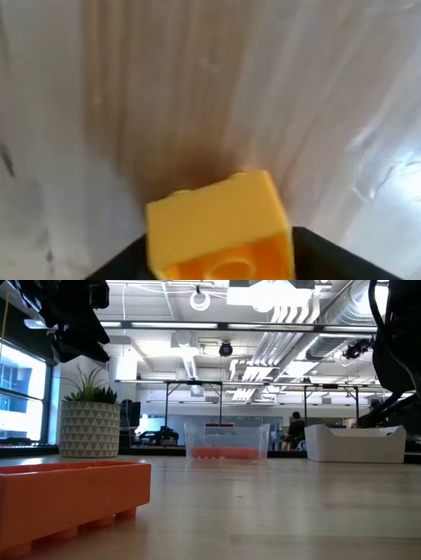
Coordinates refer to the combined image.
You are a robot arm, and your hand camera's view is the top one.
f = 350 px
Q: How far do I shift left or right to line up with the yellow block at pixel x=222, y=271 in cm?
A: Left 0.4 cm.
